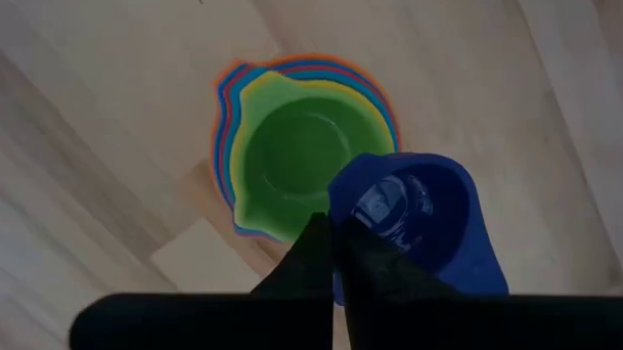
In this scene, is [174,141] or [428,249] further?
[174,141]

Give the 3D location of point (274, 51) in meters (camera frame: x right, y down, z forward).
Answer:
(-0.020, -0.067, 0.180)

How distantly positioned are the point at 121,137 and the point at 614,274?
383 mm

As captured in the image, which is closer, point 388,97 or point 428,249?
point 428,249

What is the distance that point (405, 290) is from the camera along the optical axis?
6.1 centimetres

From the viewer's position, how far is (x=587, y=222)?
0.256 meters

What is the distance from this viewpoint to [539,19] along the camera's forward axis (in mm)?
205

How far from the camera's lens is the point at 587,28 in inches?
8.40

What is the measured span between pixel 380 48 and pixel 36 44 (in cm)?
17.6

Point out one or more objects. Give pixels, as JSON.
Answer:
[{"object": "green cup", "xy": [299, 162]}]

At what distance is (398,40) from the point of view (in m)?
0.192

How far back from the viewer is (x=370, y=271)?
69 millimetres

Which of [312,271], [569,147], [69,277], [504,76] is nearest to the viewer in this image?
[312,271]

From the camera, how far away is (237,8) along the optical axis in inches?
6.73

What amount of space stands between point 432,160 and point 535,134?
16.6 centimetres

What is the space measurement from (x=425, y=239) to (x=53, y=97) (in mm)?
188

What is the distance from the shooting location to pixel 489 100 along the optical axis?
0.698 feet

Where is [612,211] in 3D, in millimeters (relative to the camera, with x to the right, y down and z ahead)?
(235, 28, 258)
